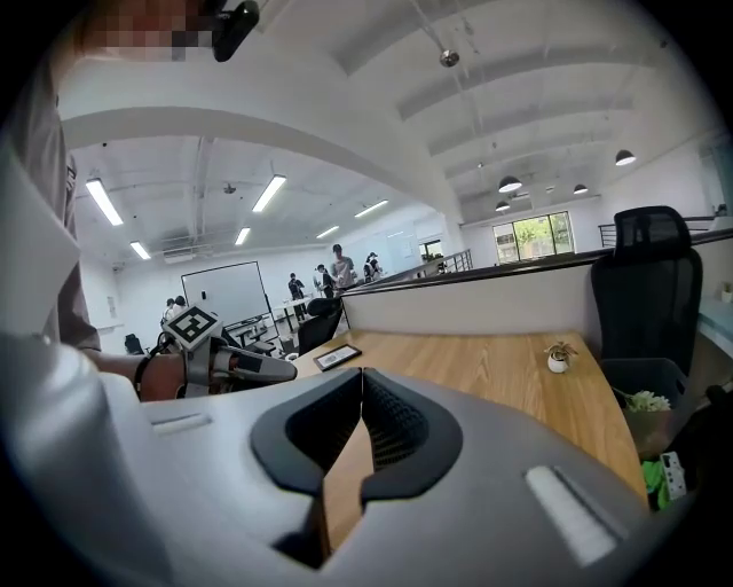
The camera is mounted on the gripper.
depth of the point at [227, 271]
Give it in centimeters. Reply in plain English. The point at [227, 271] is at a depth of 227.7 centimeters.
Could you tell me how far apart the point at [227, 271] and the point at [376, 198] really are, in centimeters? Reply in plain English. The Euclidean distance from the point at [227, 271] to the point at [376, 198] measures 493.9 centimeters.
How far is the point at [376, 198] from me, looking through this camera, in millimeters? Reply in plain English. The point at [376, 198] sits 5498 millimeters from the camera.
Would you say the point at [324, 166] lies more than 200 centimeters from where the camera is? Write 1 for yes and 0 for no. 1
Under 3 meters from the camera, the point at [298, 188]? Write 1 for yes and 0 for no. 0
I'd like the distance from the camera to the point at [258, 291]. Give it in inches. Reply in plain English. The distance from the camera to the point at [258, 291] is 102.6 inches.
